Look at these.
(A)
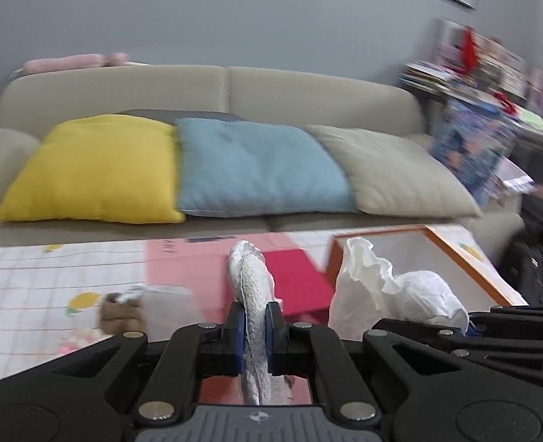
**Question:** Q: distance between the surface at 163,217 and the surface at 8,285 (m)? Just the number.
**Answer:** 0.35

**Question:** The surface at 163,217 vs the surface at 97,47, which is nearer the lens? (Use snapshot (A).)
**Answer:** surface at 163,217

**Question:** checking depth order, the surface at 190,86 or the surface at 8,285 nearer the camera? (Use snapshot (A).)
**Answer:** surface at 8,285

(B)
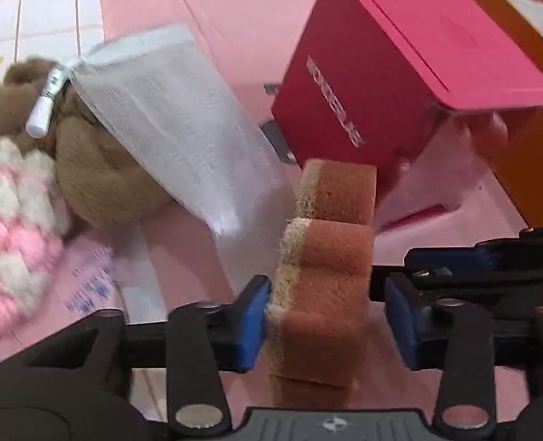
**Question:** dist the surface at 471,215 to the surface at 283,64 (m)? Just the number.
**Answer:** 0.19

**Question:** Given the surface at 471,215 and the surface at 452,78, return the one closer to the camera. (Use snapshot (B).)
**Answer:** surface at 452,78

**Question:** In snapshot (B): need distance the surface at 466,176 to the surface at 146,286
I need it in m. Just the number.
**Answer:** 0.21

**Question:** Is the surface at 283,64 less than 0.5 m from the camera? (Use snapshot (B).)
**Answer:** Yep

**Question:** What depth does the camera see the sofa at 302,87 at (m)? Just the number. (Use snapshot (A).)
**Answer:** 1.40

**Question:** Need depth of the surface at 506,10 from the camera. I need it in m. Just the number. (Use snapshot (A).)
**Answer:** 1.57

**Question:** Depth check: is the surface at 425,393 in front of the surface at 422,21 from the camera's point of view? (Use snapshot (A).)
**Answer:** Yep

